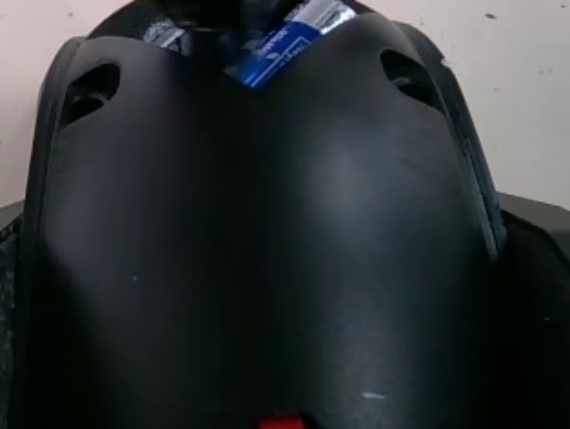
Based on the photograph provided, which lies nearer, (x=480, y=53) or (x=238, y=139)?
(x=238, y=139)

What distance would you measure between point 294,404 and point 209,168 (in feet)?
0.091

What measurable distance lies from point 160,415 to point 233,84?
41 millimetres

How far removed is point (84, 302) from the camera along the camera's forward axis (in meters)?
0.076

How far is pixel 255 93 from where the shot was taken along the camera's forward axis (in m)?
0.089

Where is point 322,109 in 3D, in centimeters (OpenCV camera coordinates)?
(0.4, -1.3, 8.9)

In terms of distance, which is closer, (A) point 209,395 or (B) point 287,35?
(A) point 209,395

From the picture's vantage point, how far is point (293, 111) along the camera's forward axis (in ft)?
0.288

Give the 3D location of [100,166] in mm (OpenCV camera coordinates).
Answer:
(-23, -6, 86)

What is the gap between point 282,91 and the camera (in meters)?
0.089

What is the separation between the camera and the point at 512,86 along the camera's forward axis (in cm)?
13.0

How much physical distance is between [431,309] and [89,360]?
0.036 meters

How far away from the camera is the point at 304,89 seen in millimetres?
90

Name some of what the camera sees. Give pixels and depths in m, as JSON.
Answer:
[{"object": "blue battery", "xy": [276, 46], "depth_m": 0.094}]

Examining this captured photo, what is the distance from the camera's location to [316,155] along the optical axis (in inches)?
3.35

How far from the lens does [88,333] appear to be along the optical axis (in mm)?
75

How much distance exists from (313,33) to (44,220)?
0.043 m

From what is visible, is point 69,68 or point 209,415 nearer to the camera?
point 209,415
